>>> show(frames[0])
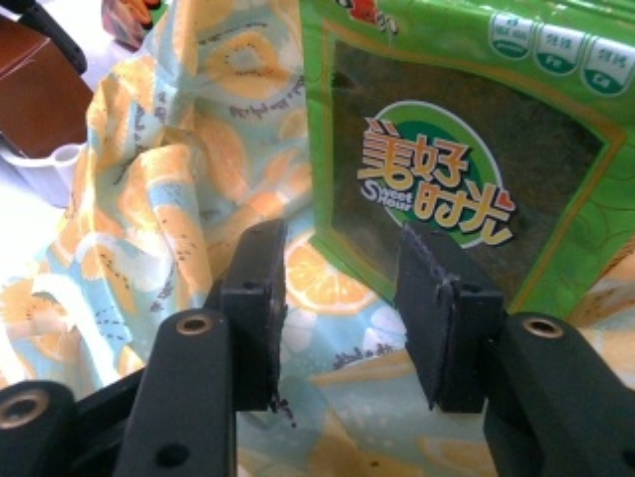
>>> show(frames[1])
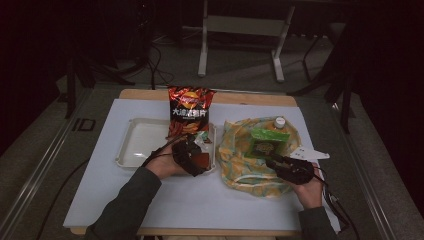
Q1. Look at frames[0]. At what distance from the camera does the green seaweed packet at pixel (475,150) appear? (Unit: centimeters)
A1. 11.6 centimetres

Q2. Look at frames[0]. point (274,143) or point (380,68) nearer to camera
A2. Point (380,68)

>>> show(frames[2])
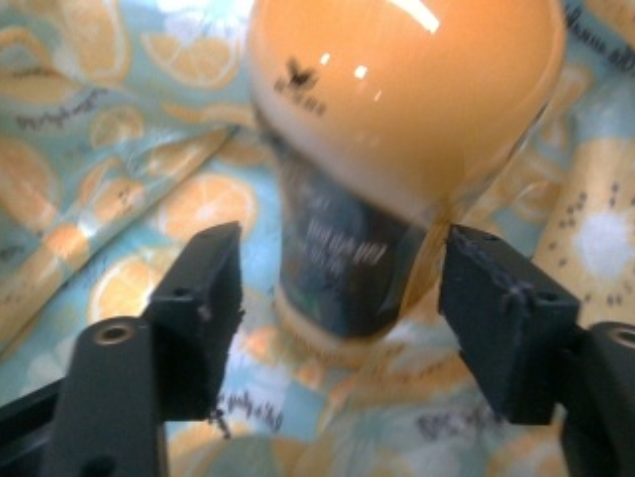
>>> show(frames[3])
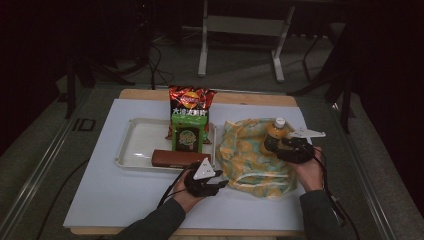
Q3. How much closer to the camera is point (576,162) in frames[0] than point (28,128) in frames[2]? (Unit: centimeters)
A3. 9.7 centimetres

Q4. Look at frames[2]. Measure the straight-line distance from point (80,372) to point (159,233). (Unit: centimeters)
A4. 14.4 centimetres

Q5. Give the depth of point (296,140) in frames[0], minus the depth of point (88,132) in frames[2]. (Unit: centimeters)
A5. 4.5 centimetres

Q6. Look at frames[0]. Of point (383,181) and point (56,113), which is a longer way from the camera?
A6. Point (56,113)

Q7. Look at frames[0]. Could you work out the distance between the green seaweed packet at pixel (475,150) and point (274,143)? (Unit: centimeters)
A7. 15.3 centimetres

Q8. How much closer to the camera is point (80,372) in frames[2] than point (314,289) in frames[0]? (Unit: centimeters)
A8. 14.2 centimetres

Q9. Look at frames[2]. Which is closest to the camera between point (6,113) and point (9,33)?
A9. Point (9,33)

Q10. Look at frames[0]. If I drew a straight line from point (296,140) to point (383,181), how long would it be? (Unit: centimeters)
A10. 11.5 centimetres

